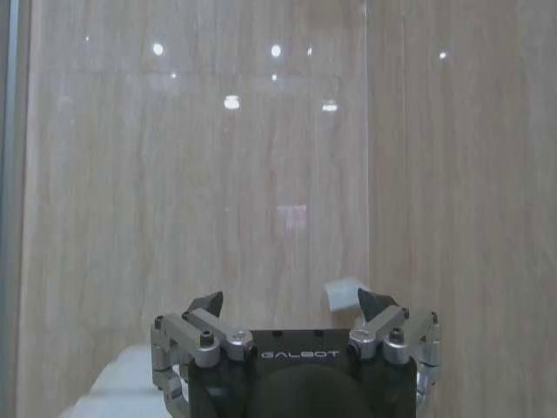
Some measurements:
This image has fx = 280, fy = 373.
(1) From the camera, how far is the point at x=497, y=373?
Solution: about 279mm
(2) Estimate, in the real 3D scene, the distance from the point at x=497, y=373 to the point at x=466, y=339.
Solution: about 50mm
(3) What distance separates the point at x=315, y=320 from the point at x=137, y=23?
Solution: about 765mm
(4) Need the farther of the point at x=315, y=320 and the point at x=466, y=339 from the camera.
Solution: the point at x=315, y=320
